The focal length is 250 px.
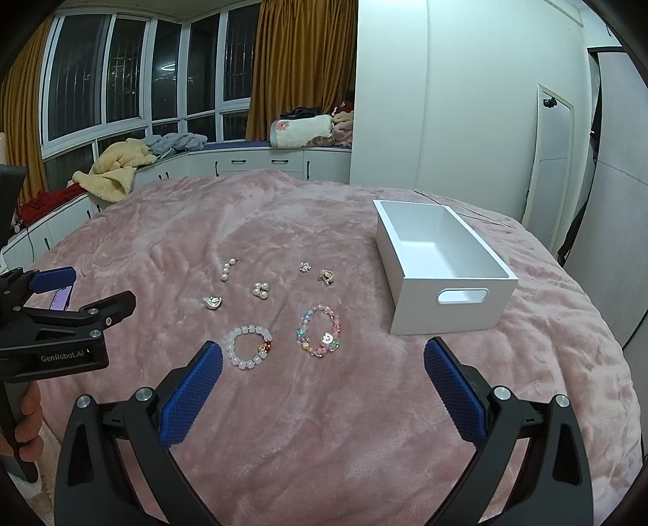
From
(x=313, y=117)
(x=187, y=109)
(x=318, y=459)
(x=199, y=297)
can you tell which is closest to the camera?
(x=318, y=459)

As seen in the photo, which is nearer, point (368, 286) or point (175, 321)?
point (175, 321)

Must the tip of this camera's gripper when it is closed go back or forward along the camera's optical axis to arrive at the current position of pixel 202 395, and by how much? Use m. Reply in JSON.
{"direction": "back", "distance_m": 0.046}

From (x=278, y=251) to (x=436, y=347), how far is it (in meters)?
0.404

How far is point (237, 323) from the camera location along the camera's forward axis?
1.063ft

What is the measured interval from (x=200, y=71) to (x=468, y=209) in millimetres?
2972

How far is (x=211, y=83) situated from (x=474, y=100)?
2540mm

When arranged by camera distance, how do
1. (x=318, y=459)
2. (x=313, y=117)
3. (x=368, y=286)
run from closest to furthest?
1. (x=318, y=459)
2. (x=368, y=286)
3. (x=313, y=117)

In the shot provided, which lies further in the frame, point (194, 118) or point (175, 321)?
point (194, 118)

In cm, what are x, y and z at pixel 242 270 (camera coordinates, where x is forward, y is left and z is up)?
(40.8, 13.8, -0.4)

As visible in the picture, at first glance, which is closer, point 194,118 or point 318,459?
point 318,459

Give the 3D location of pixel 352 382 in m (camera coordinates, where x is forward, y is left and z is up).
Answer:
(0.270, -0.033, -0.134)

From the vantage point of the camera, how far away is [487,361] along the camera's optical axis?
0.908 feet

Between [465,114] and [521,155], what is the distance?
0.482 m

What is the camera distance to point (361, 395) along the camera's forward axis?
0.256 m

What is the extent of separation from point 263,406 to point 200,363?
18.9cm

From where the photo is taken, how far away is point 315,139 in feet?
5.115

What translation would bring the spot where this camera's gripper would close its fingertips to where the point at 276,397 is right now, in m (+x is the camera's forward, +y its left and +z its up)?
(0.119, 0.055, -0.108)

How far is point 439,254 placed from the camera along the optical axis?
0.526 meters

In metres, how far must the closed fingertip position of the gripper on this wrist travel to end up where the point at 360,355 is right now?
0.193

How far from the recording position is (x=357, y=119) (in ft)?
3.872

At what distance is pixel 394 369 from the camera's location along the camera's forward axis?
285 mm

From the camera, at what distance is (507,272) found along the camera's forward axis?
0.963 ft

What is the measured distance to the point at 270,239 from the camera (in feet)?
1.644

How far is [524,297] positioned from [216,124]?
9.388ft

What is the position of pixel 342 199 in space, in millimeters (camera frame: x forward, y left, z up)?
(759, -58, 217)

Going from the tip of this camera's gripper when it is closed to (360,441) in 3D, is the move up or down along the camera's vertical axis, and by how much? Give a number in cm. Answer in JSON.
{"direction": "down", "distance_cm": 14.2}
